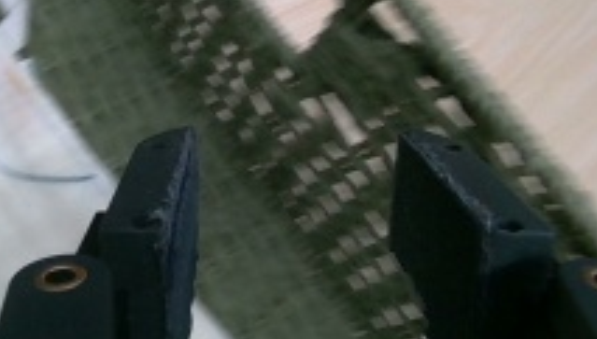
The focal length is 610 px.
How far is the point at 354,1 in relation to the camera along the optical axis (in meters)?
0.158

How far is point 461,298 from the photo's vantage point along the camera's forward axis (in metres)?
0.082

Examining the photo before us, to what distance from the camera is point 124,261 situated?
7.2 centimetres

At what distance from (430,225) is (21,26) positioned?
19.1cm

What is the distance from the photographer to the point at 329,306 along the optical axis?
0.236 meters

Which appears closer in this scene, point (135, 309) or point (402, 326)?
point (135, 309)

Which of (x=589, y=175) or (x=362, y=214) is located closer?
(x=362, y=214)

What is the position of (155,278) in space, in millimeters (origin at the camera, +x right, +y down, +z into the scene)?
(-17, 13, 73)

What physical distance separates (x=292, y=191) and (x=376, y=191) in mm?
43

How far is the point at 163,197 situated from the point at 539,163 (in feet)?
0.309

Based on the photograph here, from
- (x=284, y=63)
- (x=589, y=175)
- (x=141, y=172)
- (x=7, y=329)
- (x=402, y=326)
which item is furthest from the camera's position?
(x=589, y=175)

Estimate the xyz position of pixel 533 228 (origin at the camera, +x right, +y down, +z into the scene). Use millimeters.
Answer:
(28, 7, 75)

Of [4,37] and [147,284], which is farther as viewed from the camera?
[4,37]

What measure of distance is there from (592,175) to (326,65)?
21.7 cm

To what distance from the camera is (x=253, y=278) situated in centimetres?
22.7

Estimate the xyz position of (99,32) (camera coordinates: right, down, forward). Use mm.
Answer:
(-82, -56, 241)

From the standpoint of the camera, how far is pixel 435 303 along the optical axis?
8.9cm

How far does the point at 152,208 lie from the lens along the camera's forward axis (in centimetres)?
7.7

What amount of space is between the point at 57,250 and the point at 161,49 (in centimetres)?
9.7

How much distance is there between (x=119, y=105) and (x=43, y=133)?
0.041m

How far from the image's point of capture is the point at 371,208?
200 millimetres

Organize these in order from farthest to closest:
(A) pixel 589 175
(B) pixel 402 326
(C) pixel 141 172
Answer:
(A) pixel 589 175 → (B) pixel 402 326 → (C) pixel 141 172

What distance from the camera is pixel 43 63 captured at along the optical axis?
226mm
